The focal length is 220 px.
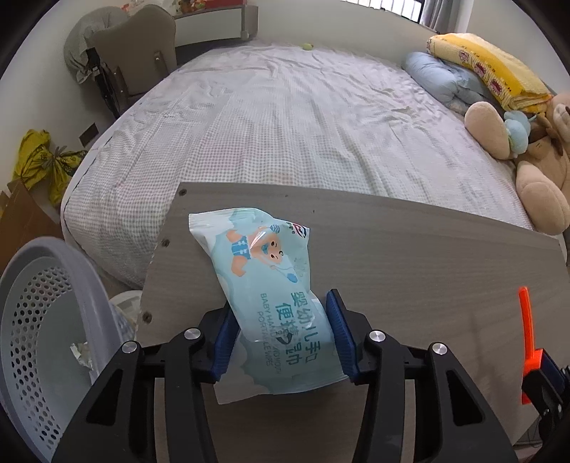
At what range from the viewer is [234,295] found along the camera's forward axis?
9.1 cm

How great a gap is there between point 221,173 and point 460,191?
18.45 inches

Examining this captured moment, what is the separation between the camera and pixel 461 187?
35.1 centimetres

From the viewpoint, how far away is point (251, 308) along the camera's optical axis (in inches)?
3.55

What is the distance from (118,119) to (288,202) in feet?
2.134

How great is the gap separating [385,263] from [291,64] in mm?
837

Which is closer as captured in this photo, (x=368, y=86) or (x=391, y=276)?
(x=391, y=276)

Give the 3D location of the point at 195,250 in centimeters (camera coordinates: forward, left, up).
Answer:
(14.5, 6.4, -0.8)

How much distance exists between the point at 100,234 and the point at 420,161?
2.040 feet

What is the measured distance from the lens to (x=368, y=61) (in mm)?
853

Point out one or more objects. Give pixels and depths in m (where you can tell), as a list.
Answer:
- grey wooden table (410, 256): 0.152 m
- light-blue baby wipes pack (271, 292): 0.096 m
- bed (285, 125): 0.383 m
- grey perforated trash basket (39, 321)
- chair (139, 61)

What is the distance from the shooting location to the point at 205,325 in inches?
3.25

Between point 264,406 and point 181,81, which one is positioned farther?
point 181,81

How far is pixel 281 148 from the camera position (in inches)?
13.50

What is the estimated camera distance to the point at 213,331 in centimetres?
7.9

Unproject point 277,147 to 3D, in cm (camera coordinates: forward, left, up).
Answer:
(34.5, 1.3, 15.3)

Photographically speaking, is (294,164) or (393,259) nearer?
(393,259)

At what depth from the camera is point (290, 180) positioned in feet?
1.014
